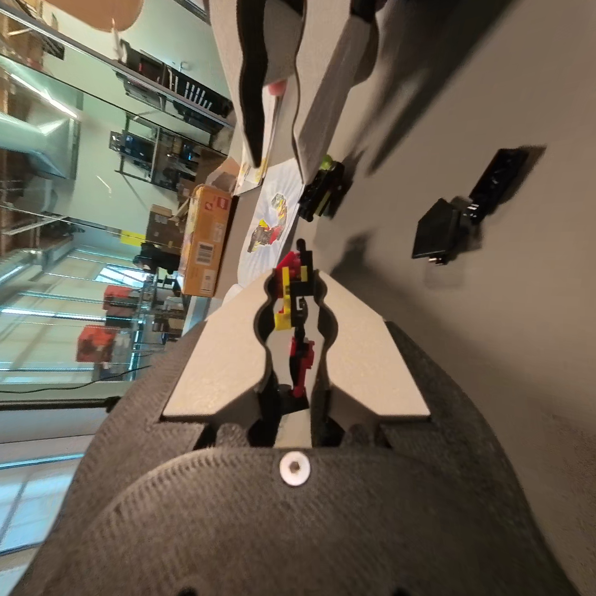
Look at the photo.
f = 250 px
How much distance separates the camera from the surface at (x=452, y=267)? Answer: I'd estimate 0.093 metres.
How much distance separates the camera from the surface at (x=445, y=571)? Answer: I'd estimate 0.039 metres.
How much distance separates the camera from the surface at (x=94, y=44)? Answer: I'd estimate 3.411 metres.
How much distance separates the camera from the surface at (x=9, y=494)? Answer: I'd estimate 2.128 metres.
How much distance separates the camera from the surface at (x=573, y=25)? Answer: I'd estimate 0.074 metres.
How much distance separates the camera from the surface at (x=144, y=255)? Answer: I'd estimate 3.575 metres.
